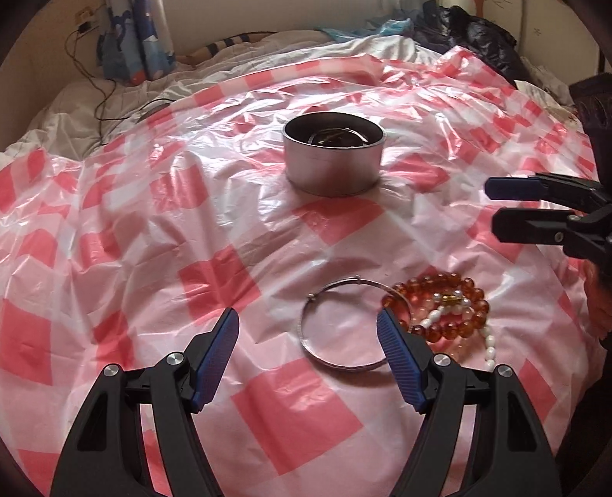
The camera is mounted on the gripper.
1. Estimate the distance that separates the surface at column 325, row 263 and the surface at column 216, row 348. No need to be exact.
Around 4 inches.
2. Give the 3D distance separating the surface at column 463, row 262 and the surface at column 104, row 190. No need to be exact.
Around 16 inches.
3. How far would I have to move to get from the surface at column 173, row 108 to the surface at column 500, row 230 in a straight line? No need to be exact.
Around 22 inches.
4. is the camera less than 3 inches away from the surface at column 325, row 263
Nope.
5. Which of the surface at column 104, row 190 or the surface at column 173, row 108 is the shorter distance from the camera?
The surface at column 104, row 190.
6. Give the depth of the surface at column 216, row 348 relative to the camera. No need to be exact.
Around 3 inches.
